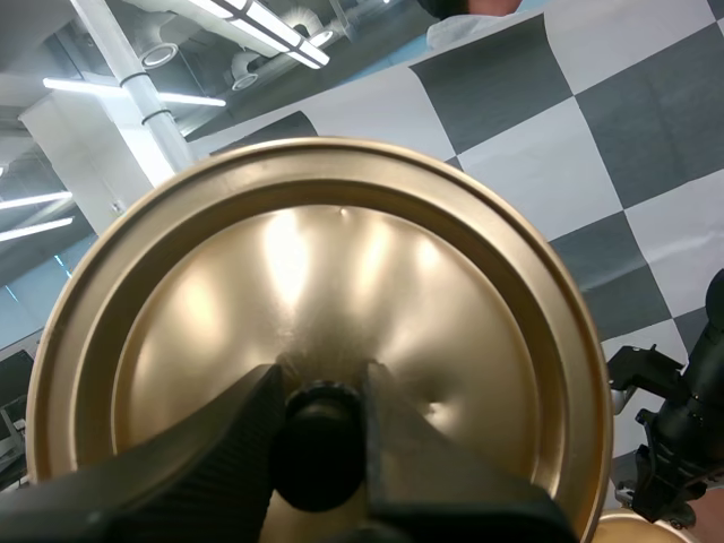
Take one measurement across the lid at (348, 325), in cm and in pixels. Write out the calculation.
Real size ~ 16.9 cm
Endpoints: (61, 295), (600, 352)
Apparent size = sqrt((600 - 61)**2 + (352 - 295)**2) = 542 px
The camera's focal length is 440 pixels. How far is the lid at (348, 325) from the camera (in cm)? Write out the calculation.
Distance = focal length * real size / apparent size = 440 * 16.9 / 542 = 13.7 cm
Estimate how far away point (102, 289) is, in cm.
13.7
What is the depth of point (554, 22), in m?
0.527
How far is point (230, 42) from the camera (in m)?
4.439
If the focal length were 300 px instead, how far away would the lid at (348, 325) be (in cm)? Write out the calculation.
Distance = focal length * real size / apparent size = 300 * 16.9 / 542 = 9.4 cm
